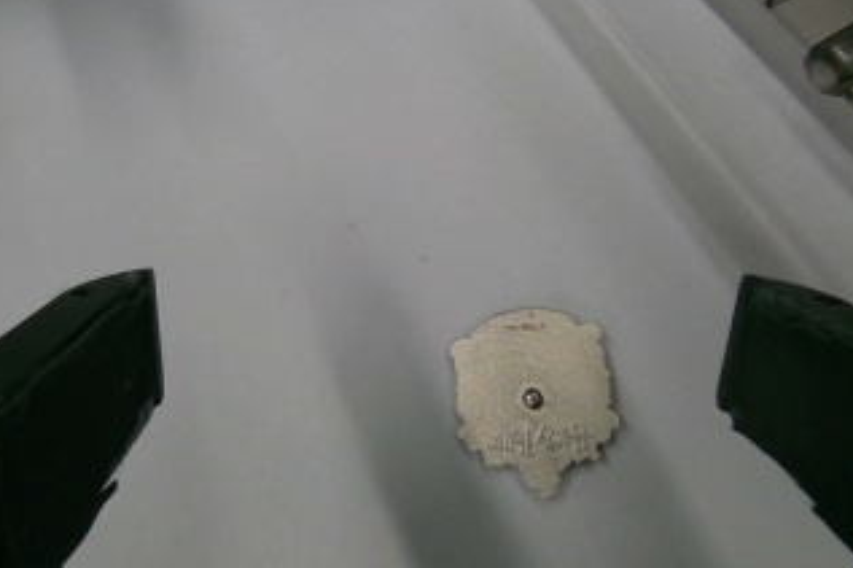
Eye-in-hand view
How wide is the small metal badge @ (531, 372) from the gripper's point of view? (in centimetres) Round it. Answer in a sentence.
The width of the small metal badge @ (531, 372) is 3 centimetres.
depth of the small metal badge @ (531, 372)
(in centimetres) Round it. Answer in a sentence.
From where the picture was taken, the small metal badge @ (531, 372) is about 13 centimetres away.
